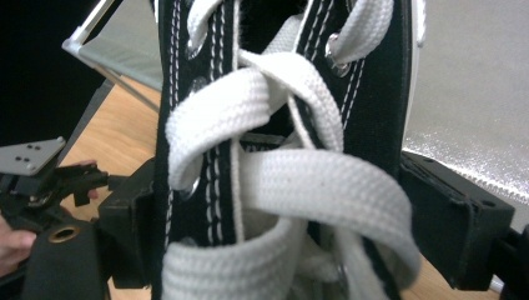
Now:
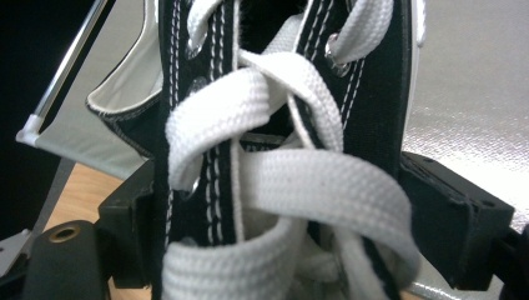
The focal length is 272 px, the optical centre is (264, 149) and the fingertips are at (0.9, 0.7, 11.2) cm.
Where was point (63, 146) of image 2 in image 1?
[103, 56]
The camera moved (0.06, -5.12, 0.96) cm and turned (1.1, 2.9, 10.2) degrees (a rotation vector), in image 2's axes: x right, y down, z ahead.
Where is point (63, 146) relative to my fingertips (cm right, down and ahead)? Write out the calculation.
Same point in image 1: (103, 56)
Lens distortion: small
Without the rotation = (103, 56) rotated by (-1.1, -2.9, -10.2) degrees = (71, 91)
Disparity in y = 91 - 146 = -55 px
Pixels from centre = 91 - 149 = -58 px
Depth = (focal length * move down - pixels from centre * move ahead) / disparity = (272 * (-5.12) - (-58) * 0.96) / (-55) = (-1392.64 - (-55.68)) / (-55) = -1336.96 / (-55) = 24.3 cm
Right of the camera: about -18.2 cm
Down from the camera: about -0.3 cm
From the fingertips = (right, down, depth) - fingertips = (-18.2, -0.3, 24.3) - (0.9, 0.7, 11.2) = (-19.1, -1.0, 13.1) cm
Is that point where the fingertips would close? no
